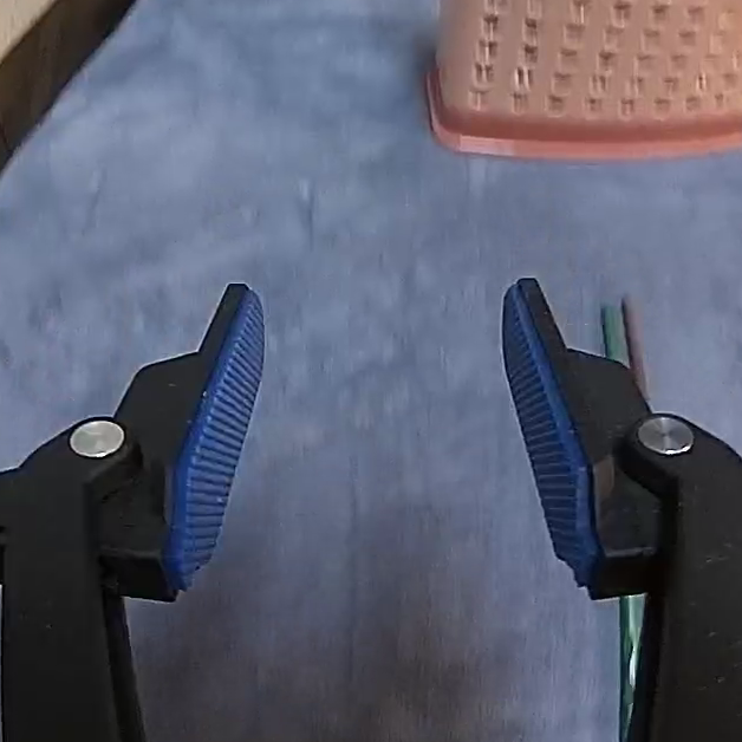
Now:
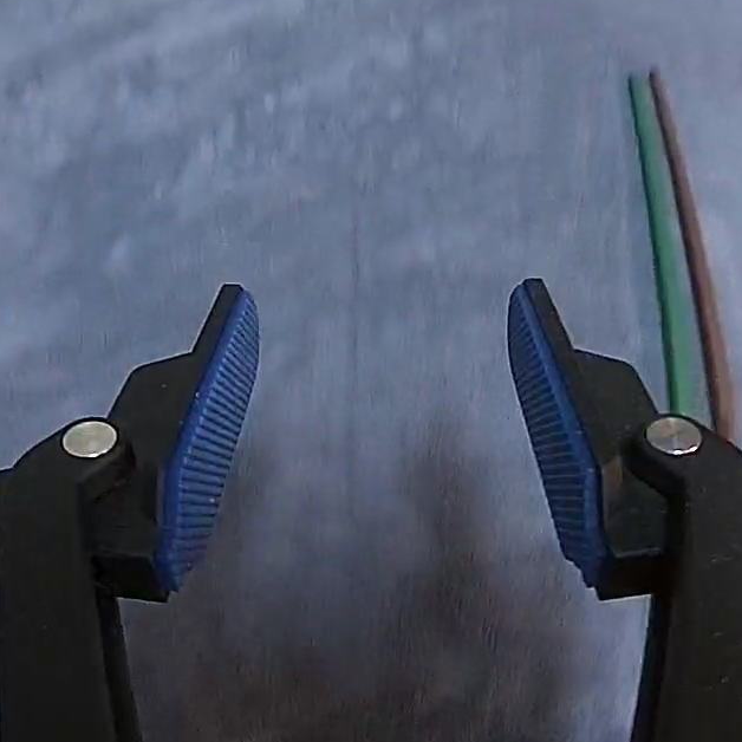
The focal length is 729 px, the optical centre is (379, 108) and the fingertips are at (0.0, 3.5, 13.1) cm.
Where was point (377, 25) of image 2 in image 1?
[372, 261]
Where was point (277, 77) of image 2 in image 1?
[279, 315]
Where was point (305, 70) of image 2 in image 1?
[306, 308]
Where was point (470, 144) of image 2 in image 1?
[456, 382]
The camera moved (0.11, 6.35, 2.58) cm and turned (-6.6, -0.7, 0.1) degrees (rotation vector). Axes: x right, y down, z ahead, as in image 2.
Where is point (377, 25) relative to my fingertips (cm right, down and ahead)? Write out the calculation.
In image 1: (372, 261)
Lens distortion: small
With the camera's turn undone = (372, 261) rotated by (6.6, 0.7, -0.1) degrees = (381, 175)
Disparity in y = 175 - 25 = 150 px
Pixels from centre = 175 - 108 = 67 px
Depth = (focal length · move down - pixels from centre · move ahead) / disparity = (729 · 6.35 - 67 · 2.58) / 150 = (4629.15 - 172.86) / 150 = 4456.29 / 150 = 29.7 cm
Right of the camera = (x - centre x) · depth / focal length = (377 - 379) · 29.7 / 729 = -0.1 cm
Down from the camera = (y - centre y) · depth / focal length = (25 - 108) · 29.7 / 729 = -3.4 cm
From the fingertips = (right, down, depth) - fingertips = (-0.1, -3.4, 29.7) - (0.0, 3.5, 13.1) = (-0.1, -6.9, 16.6) cm
Is that point where the fingertips would close? no
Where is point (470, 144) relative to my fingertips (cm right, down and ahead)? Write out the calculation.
In image 1: (456, 382)
Lens distortion: too large to triangulate
Depth by eye ≈ 25.3 cm
Right of the camera = (x - centre x) · depth / focal length = (470 - 379) · 25.3 / 729 = 3.2 cm
Down from the camera = (y - centre y) · depth / focal length = (144 - 108) · 25.3 / 729 = 1.2 cm
From the fingertips = (right, down, depth) - fingertips = (3.2, 1.2, 25.3) - (0.0, 3.5, 13.1) = (3.2, -2.3, 12.2) cm
Is that point where the fingertips would close? no
